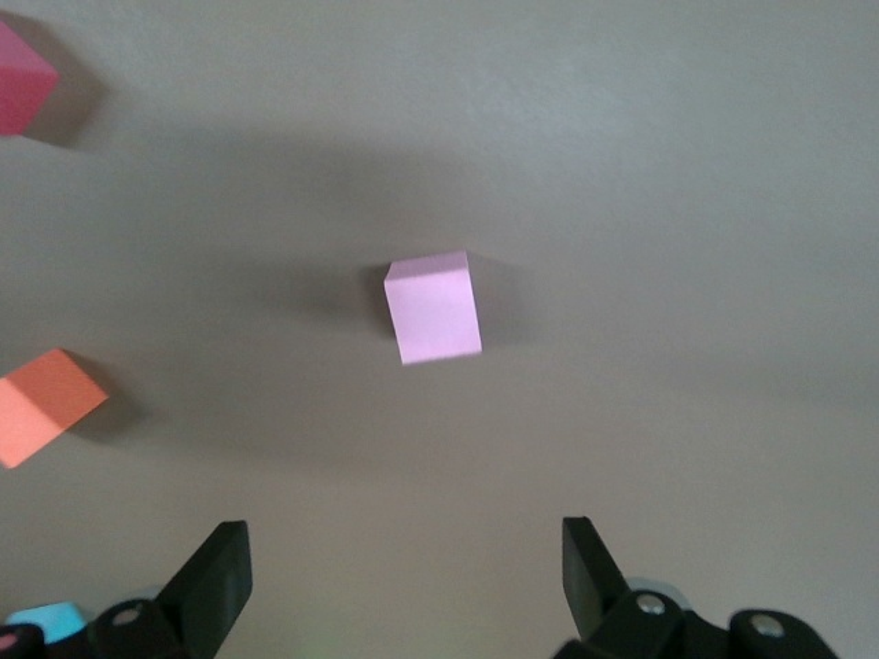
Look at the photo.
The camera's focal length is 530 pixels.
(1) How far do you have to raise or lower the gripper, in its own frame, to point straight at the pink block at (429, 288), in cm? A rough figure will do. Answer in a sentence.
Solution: The up/down offset of the pink block at (429, 288) from the tool axis, in the tool frame, is 6 cm up.
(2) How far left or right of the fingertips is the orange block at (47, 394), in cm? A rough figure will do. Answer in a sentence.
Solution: Seen from the wrist camera, the orange block at (47, 394) is offset from the fingertips by 31 cm to the left.
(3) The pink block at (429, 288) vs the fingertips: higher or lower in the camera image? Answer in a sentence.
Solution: The pink block at (429, 288) is higher in the camera image.
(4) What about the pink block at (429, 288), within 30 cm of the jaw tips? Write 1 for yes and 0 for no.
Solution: 1
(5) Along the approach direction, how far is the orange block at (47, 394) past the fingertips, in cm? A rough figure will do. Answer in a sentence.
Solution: To be level with the orange block at (47, 394), the gripper must still advance 26 cm.
